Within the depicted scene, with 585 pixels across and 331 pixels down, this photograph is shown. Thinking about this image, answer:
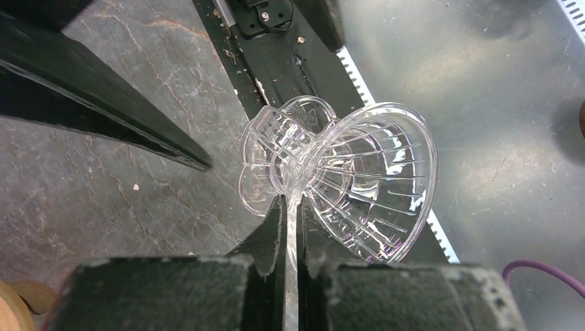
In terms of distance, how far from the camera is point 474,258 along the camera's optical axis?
0.37 m

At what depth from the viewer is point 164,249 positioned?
1.084 ft

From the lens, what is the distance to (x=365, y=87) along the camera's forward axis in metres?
0.39

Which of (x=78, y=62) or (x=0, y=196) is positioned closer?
(x=78, y=62)

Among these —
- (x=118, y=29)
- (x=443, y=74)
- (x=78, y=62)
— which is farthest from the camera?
(x=443, y=74)

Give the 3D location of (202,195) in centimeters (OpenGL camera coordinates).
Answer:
(-11.0, -3.4, -34.5)

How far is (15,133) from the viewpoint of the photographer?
1.092 ft

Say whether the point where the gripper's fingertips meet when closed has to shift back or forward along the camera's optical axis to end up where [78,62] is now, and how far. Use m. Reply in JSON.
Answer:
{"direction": "back", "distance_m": 0.051}

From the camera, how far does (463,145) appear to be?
1.283ft

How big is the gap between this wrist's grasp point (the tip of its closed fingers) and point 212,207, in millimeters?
219

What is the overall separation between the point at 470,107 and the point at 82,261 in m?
0.51

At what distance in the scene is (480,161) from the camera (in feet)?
1.28

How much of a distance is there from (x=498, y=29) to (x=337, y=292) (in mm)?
533

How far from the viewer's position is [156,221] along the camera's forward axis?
0.33 metres

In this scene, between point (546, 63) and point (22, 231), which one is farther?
point (546, 63)

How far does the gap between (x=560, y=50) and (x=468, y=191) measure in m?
0.27

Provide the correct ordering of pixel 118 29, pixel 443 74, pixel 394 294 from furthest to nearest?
pixel 443 74 → pixel 118 29 → pixel 394 294

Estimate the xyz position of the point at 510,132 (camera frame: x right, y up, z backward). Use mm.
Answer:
(290, 46, -402)

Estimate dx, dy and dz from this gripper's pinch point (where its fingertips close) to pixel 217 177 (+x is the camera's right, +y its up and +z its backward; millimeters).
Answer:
(-92, 5, -201)

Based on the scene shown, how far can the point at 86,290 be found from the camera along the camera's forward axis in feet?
0.10

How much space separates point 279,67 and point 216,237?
22.3 cm

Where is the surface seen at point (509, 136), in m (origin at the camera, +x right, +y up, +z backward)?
(0.288, 0.040, -0.401)

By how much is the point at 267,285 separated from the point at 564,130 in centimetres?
53.3

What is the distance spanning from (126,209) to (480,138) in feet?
1.48

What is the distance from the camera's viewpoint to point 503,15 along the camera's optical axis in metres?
0.43

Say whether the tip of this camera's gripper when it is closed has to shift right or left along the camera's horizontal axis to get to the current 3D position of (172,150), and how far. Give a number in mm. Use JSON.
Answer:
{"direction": "left", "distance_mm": 45}
